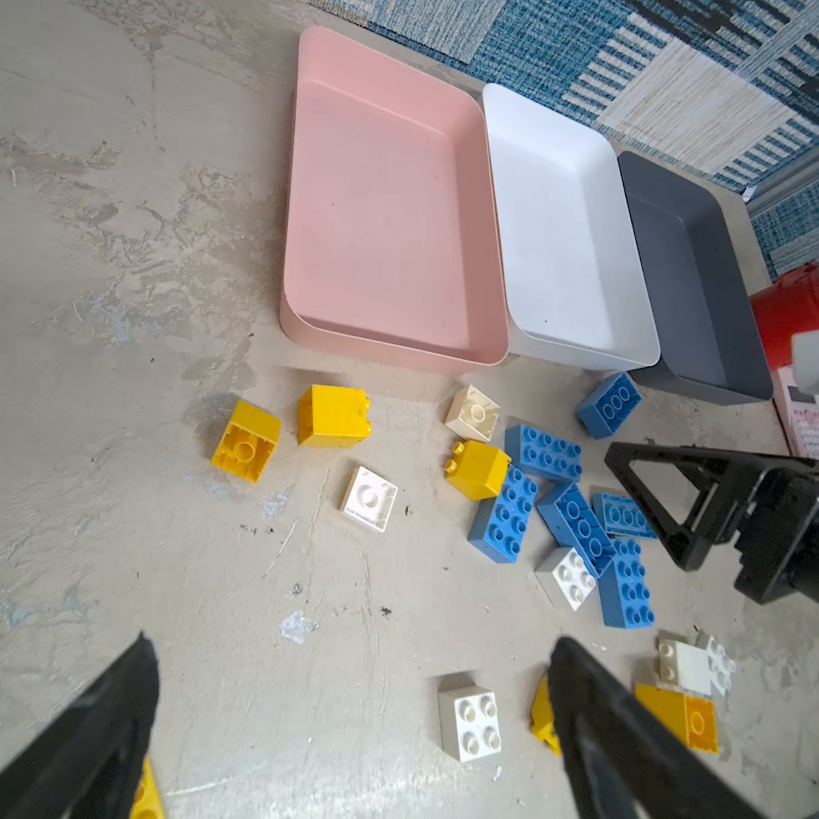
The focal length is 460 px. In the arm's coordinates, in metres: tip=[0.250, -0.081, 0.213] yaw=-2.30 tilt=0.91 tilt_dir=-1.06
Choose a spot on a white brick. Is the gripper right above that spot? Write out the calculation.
White brick: pixel (468, 724)
Going straight down, the gripper lands at: (215, 614)
Error right in the image ≈ 0.157 m
Error up in the image ≈ -0.062 m
Image right, in the arm's axes = (cos(yaw), sin(yaw)) = (cos(-2.30), sin(-2.30)) = (-0.666, -0.746)
Image up, in the arm's axes = (-sin(yaw), cos(yaw)) = (0.746, -0.666)
Move = error right · image right + error up · image up = 0.157 · (-0.666, -0.746) + (-0.062) · (0.746, -0.666) = (-0.151, -0.076) m
New position = tip + move = (0.250, -0.081) + (-0.151, -0.076) = (0.099, -0.157) m
Distance to move = √((-0.151)² + (-0.076)²) = 0.169 m
Lined up (within 0.02 m)? 0.169 ≥ 0.02, so no
